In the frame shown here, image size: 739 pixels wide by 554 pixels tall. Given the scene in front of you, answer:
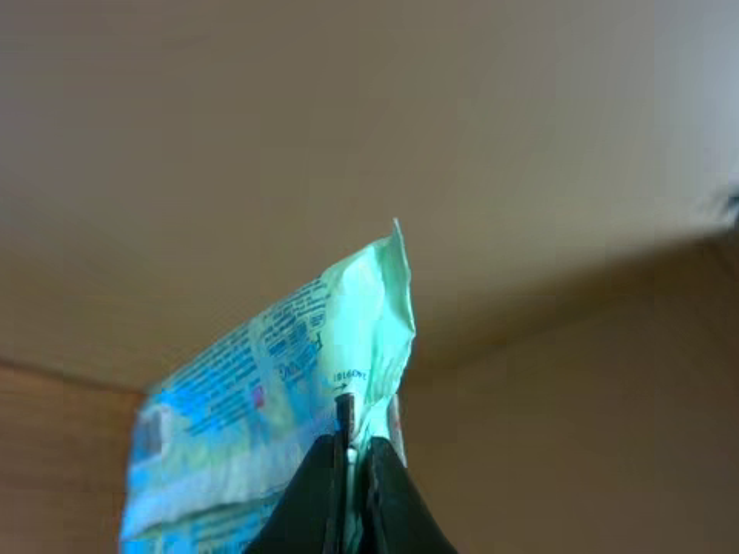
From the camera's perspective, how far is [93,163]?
0.29 metres

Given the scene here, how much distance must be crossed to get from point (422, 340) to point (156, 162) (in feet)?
1.58

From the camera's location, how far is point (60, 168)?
0.922ft

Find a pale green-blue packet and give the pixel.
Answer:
(276, 408)

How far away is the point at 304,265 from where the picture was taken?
0.45 m

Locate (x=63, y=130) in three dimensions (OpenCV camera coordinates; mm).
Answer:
(-164, -79, 261)

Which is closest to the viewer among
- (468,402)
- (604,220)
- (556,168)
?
(556,168)

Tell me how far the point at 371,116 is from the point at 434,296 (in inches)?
11.96

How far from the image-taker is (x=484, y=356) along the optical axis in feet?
2.84

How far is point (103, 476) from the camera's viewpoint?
1.574ft

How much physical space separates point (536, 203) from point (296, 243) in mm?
233

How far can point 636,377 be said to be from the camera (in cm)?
76.3

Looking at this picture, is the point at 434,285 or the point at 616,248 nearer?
the point at 434,285

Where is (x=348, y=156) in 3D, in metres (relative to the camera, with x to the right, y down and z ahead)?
(-0.015, -0.084, 0.346)

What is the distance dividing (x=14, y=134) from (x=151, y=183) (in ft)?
0.25

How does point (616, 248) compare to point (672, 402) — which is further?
point (672, 402)

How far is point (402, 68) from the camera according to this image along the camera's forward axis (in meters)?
0.30

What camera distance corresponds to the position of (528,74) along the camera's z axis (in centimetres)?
33.4
